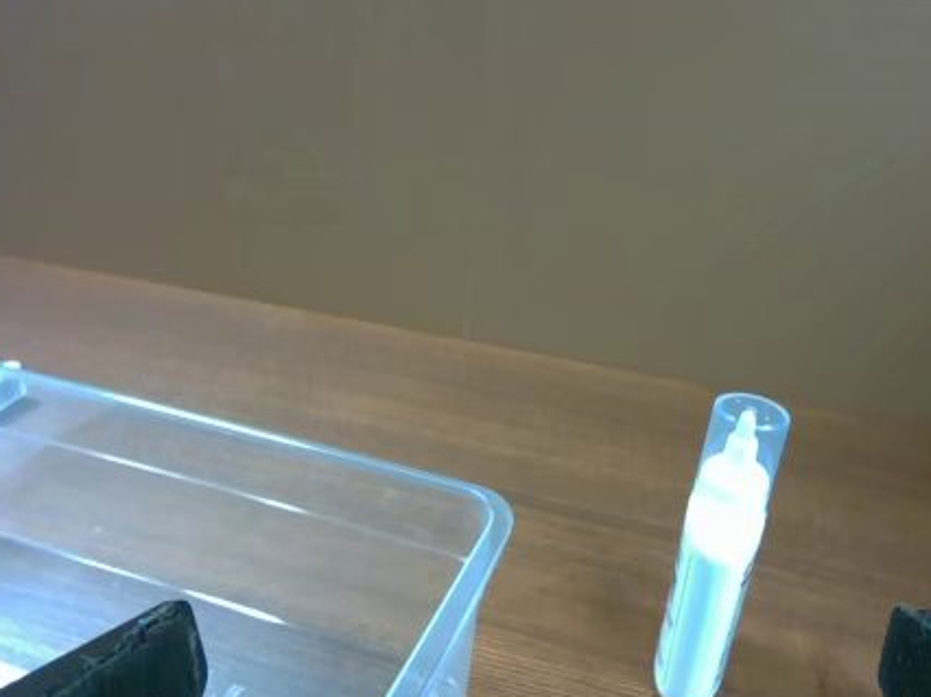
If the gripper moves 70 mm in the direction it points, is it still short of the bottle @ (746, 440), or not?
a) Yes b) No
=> a
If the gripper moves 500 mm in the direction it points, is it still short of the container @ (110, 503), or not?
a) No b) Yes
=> a
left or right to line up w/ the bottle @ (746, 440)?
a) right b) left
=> a
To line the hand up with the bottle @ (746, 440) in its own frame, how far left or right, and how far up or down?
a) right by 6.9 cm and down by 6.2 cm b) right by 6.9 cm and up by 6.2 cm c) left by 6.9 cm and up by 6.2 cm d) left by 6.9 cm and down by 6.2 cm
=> a
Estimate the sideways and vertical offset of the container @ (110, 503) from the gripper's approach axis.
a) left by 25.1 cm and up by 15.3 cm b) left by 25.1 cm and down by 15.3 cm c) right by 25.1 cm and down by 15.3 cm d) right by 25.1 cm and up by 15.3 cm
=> b
